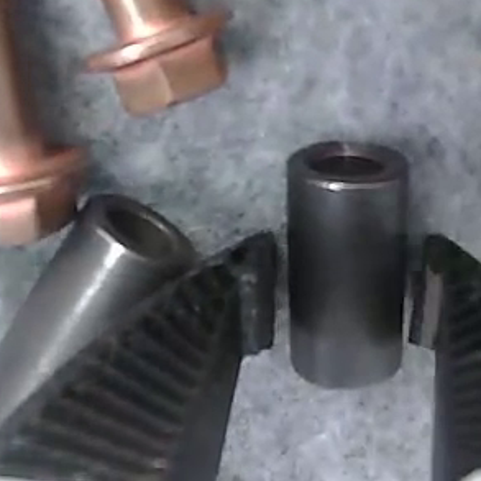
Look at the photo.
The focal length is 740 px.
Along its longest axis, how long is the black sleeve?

3.8 cm

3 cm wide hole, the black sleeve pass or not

yes

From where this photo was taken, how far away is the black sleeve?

10.9 cm

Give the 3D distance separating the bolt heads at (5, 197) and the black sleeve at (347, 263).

4.9 cm

